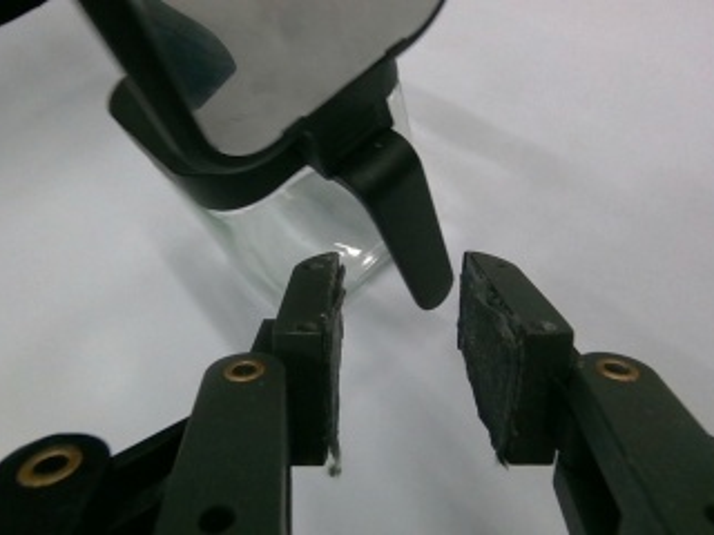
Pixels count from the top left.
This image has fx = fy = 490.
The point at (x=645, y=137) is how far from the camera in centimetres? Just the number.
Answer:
19.2
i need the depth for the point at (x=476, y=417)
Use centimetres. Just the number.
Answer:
14.8
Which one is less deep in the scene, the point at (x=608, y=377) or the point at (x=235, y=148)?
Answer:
point at (x=608, y=377)
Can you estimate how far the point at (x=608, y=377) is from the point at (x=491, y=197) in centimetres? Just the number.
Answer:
13.6
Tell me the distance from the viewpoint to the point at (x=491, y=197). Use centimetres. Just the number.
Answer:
19.4
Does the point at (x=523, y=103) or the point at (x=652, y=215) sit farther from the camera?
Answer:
point at (x=523, y=103)
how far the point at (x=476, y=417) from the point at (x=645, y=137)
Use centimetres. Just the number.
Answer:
13.4
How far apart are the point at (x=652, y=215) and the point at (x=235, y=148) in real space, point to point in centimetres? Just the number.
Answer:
15.3
